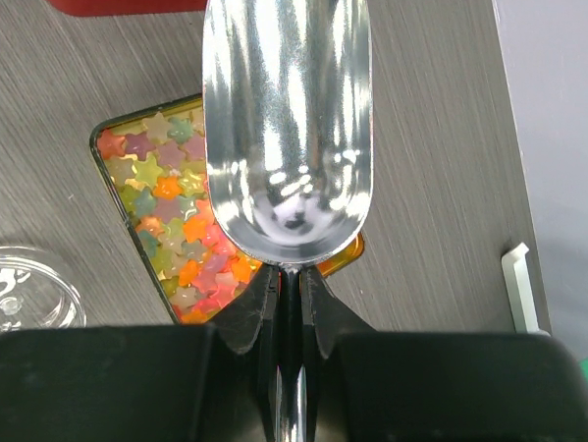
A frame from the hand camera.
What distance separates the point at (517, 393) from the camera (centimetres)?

3.3

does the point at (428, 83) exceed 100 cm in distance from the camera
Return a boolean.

False

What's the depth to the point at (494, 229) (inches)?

20.7

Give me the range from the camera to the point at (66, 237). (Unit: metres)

0.272

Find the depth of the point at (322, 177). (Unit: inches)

5.0

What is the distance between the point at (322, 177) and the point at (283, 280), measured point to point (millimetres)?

36

